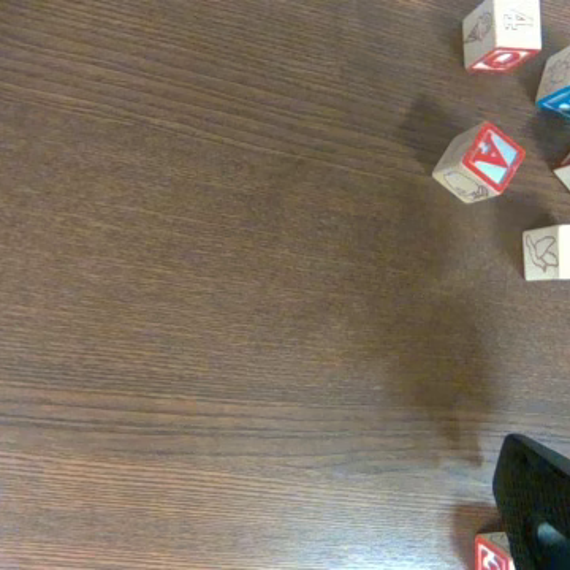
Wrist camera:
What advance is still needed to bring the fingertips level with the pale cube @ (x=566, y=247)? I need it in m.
0.196 meters

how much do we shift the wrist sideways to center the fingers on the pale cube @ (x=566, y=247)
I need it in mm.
178 millimeters to the right

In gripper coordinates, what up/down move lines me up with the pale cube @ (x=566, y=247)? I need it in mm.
34 millimeters down

